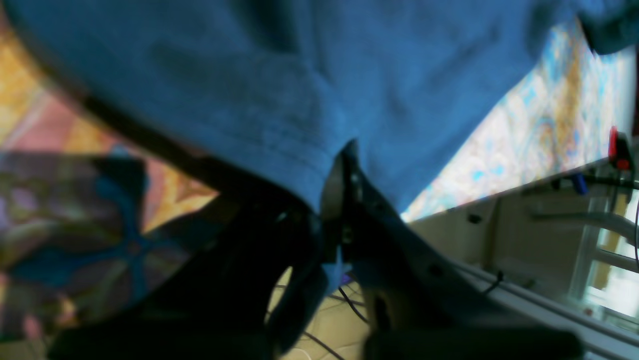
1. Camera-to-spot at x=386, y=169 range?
Approximately 14.4 cm
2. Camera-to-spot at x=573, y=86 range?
Approximately 30.5 cm
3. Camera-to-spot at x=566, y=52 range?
Approximately 27.5 cm
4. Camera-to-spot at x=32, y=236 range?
Approximately 7.5 cm
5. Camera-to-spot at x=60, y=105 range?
Approximately 7.2 cm
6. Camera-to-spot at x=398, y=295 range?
Approximately 7.0 cm
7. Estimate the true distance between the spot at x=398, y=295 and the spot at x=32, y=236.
Approximately 10.3 cm
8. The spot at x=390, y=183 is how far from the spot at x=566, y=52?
Approximately 28.4 cm
